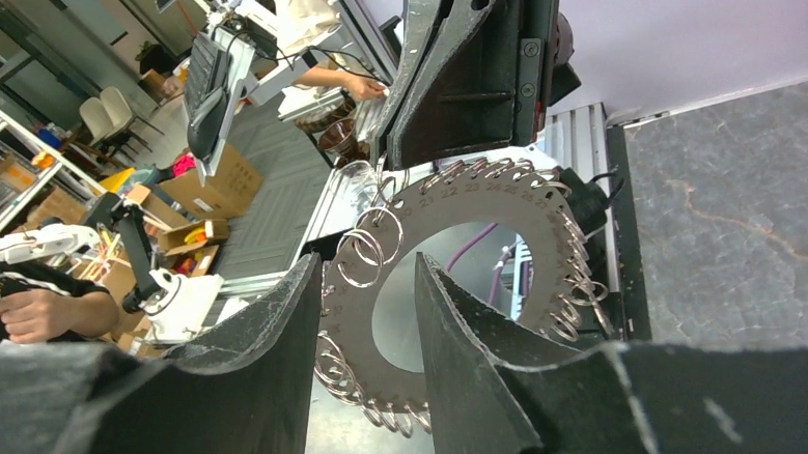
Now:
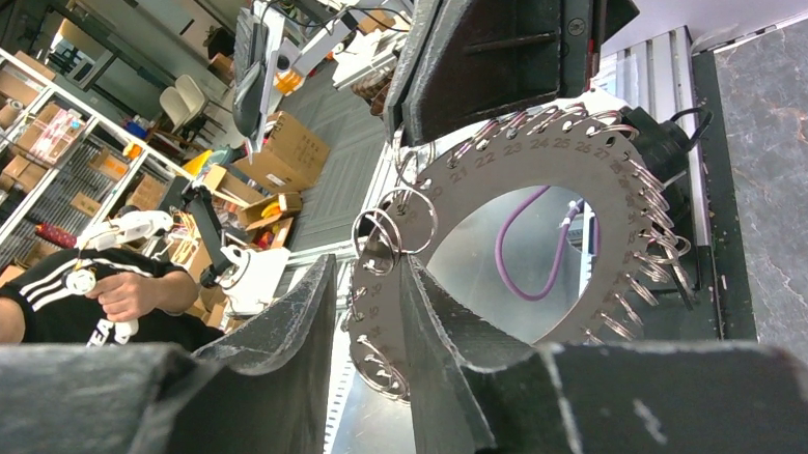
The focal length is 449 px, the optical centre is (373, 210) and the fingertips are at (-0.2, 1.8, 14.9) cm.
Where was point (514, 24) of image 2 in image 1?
[479, 82]
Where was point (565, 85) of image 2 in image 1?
[517, 136]
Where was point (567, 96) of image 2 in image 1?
[518, 145]
